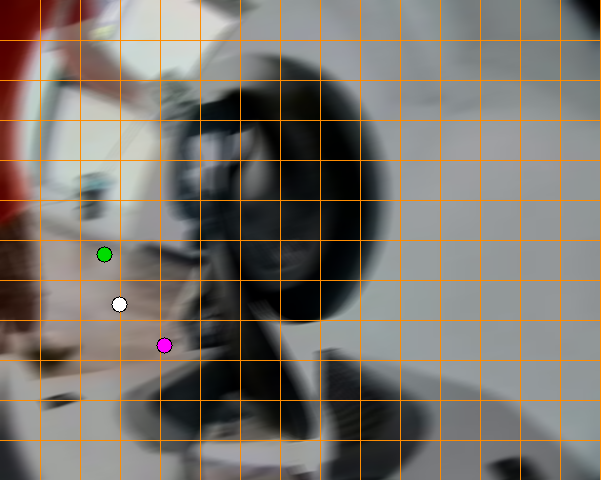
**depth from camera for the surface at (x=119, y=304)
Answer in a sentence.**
Seen from the camera, the surface at (x=119, y=304) lies at a depth of 0.682 metres.

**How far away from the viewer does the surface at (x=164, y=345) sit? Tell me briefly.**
The scene depth at the surface at (x=164, y=345) is 0.731 metres.

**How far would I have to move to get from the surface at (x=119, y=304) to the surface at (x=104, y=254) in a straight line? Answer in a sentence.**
Measured point to point, the surface at (x=119, y=304) and the surface at (x=104, y=254) are 0.425 metres apart.

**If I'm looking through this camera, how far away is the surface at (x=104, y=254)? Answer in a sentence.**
In this image, the depth of the surface at (x=104, y=254) is roughly 0.796 metres.

